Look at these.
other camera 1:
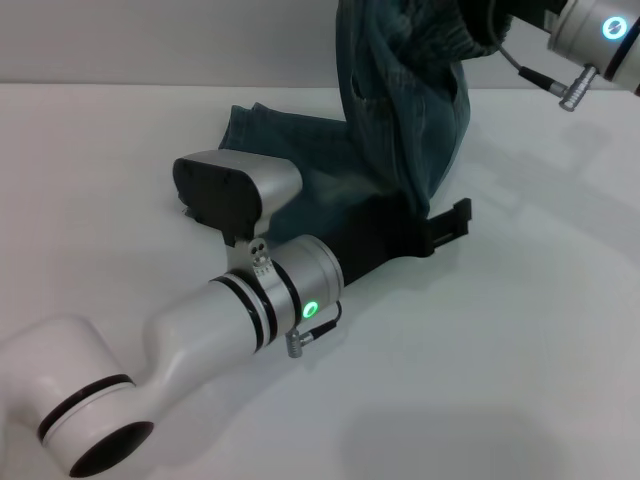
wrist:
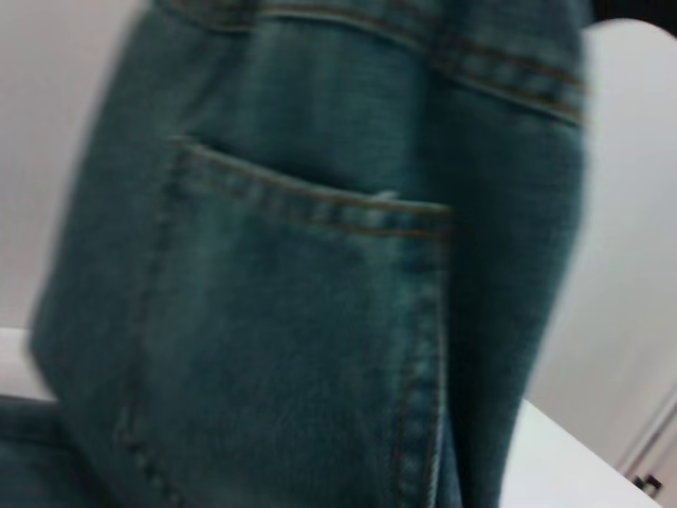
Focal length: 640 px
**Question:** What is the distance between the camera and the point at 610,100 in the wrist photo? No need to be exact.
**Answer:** approx. 57 cm

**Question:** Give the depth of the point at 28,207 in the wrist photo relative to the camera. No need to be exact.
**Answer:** approx. 34 cm

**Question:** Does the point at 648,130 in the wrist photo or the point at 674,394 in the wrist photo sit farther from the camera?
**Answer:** the point at 674,394 in the wrist photo

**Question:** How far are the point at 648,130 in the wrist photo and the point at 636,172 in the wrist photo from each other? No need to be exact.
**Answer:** approx. 4 cm

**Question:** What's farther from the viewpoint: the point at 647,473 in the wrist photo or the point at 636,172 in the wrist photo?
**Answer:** the point at 647,473 in the wrist photo

